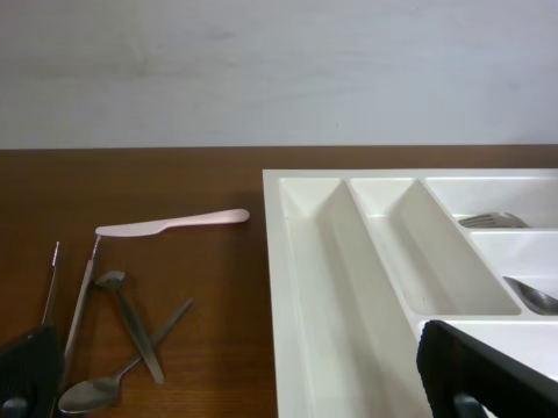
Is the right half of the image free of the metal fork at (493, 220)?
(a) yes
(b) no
(b) no
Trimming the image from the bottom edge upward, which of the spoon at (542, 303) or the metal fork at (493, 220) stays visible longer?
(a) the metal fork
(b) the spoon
(a) the metal fork
